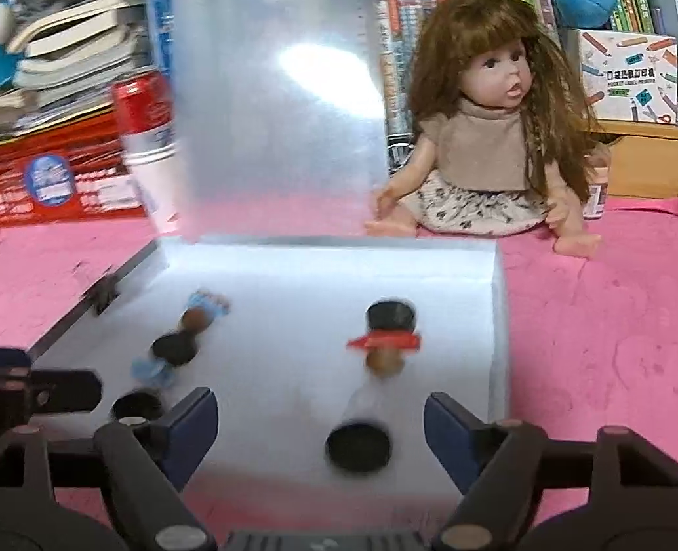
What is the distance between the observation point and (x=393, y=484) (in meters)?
0.22

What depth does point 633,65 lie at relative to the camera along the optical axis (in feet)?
1.36

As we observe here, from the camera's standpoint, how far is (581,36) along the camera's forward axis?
41.7cm

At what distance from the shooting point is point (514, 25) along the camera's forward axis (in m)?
0.35

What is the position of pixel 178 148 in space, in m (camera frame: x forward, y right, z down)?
(0.493, -0.171, -0.137)

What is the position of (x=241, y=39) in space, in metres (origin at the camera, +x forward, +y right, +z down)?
(0.477, -0.103, -0.254)

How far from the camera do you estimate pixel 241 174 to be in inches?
19.56

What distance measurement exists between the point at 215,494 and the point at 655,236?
44.3 cm

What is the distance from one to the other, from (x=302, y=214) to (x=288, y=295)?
137 mm

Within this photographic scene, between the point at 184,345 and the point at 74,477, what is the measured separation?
0.25 metres

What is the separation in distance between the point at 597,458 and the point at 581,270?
34.1cm

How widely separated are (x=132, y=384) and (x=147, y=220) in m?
0.33

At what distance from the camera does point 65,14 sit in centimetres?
46.4

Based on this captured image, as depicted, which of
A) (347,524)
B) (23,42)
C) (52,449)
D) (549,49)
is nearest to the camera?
(52,449)

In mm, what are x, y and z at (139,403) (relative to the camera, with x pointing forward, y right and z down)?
(272, -121, 78)

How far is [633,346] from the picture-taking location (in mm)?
285

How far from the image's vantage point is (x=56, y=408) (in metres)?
0.17

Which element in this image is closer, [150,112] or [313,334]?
[313,334]

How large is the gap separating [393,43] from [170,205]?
11.87 inches

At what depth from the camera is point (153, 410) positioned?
26.5 centimetres

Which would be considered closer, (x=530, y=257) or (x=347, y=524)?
(x=347, y=524)

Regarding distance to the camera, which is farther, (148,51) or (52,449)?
(148,51)

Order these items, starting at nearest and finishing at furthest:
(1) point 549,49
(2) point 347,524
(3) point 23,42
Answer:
1. (2) point 347,524
2. (1) point 549,49
3. (3) point 23,42
